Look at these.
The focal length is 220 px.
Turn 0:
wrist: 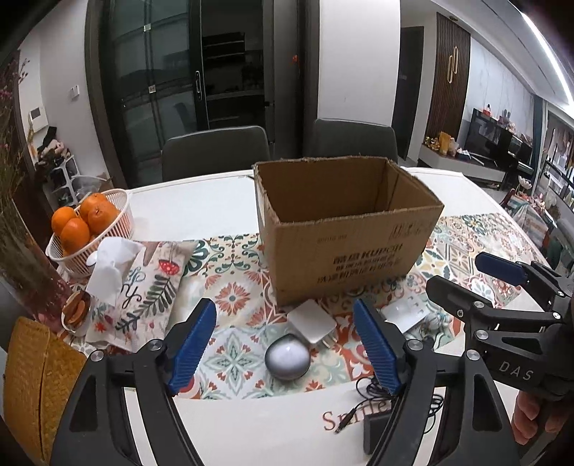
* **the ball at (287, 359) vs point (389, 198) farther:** Point (389, 198).
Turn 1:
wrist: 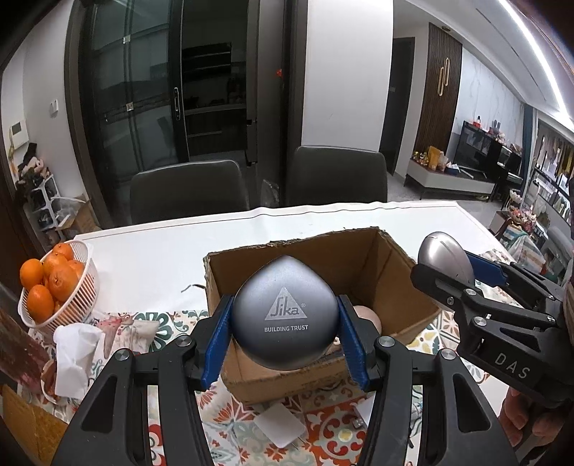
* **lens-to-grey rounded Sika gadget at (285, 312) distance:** 9.3 cm.
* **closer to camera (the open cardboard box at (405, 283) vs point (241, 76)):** The open cardboard box at (405, 283).
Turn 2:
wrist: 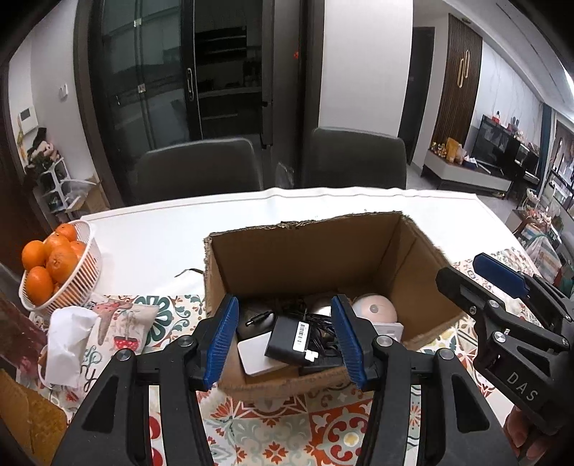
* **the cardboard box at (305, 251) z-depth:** 25.3 cm.
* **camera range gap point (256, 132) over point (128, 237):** 247.2 cm.
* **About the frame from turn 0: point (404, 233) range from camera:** 24.7 cm.
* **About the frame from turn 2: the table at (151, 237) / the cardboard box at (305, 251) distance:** 36.6 cm.
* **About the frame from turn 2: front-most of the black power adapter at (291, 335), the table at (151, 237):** The black power adapter.
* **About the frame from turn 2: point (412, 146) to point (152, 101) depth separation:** 146.9 cm.
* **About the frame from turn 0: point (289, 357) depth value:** 22.7 cm.
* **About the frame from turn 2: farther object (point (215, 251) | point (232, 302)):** Point (215, 251).
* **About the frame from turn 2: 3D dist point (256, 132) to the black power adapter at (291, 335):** 319.9 cm.
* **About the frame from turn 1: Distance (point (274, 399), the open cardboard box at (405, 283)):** 23.0 cm.
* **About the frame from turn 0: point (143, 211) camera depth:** 49.6 cm.
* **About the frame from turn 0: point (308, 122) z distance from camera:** 131.0 cm.
